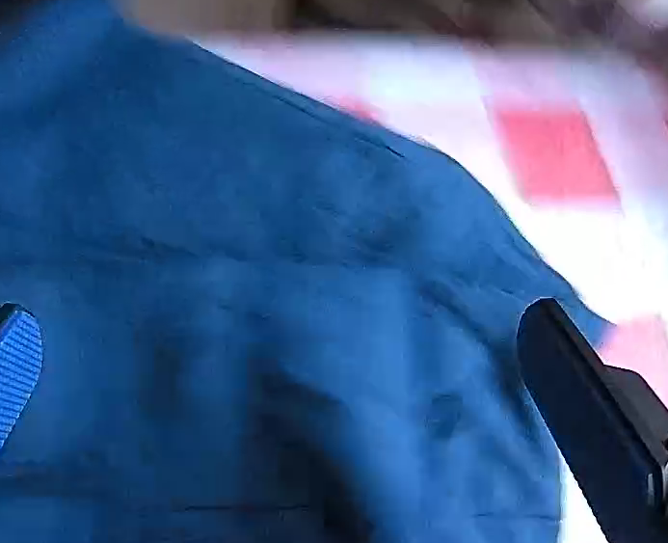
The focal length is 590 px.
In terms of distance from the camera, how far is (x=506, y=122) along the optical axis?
256mm

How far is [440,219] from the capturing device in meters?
0.19

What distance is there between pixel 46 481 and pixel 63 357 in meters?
0.03

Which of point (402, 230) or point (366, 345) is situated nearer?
point (366, 345)

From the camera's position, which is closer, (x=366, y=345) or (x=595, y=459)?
(x=595, y=459)

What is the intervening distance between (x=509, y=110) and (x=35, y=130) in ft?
0.66

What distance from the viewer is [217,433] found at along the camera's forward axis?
0.14 metres

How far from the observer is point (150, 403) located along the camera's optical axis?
0.462 ft

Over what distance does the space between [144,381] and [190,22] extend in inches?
19.26

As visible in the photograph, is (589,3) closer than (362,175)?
No

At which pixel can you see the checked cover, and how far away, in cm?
(558, 147), 25.6 cm

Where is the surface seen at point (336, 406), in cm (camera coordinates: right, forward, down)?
(0.1, 14.6, 3.4)

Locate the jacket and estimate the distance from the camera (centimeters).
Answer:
(134, 204), 18.1 centimeters

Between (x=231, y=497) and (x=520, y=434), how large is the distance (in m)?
0.08

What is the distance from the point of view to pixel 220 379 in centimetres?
14.8

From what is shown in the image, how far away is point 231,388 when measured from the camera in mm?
147

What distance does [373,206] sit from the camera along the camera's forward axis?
193 millimetres

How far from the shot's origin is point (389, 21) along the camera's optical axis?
623 millimetres

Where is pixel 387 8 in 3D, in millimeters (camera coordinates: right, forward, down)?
(63, 608, -285)
